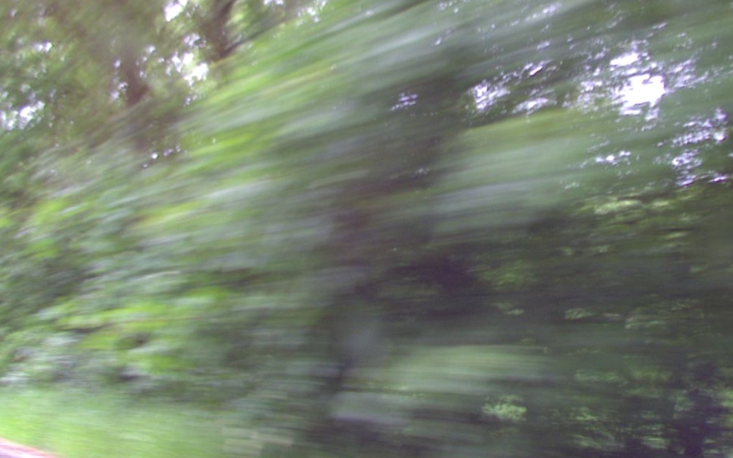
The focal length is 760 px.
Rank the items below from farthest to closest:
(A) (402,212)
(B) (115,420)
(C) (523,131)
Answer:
1. (B) (115,420)
2. (A) (402,212)
3. (C) (523,131)

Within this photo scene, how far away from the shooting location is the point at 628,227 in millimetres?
5431

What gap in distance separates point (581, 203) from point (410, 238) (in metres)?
1.60

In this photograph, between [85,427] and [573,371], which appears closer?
[573,371]

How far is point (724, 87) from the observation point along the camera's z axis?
3.01 m

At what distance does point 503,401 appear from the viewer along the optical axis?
266 inches

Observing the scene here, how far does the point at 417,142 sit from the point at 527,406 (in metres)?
3.96

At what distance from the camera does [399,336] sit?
558cm

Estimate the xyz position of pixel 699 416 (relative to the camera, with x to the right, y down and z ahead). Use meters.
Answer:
(2.02, 1.10, 4.37)

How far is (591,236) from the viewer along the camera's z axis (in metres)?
5.22

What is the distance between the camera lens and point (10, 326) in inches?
613

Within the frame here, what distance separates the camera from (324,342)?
5.09m

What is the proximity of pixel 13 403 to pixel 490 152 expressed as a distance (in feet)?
32.4

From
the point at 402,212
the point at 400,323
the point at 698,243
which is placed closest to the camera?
the point at 402,212

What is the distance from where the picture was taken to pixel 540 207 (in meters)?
3.29

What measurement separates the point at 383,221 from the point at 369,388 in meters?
1.35

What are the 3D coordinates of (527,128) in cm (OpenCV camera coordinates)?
(91, -54, 425)

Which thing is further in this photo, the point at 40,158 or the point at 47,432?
the point at 40,158

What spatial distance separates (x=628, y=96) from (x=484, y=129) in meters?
1.21

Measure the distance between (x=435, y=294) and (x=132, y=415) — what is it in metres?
5.22

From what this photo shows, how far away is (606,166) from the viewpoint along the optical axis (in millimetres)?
3391

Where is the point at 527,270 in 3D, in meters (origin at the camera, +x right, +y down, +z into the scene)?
(1.52, 0.38, 7.08)

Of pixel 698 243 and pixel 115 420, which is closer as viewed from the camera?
pixel 698 243
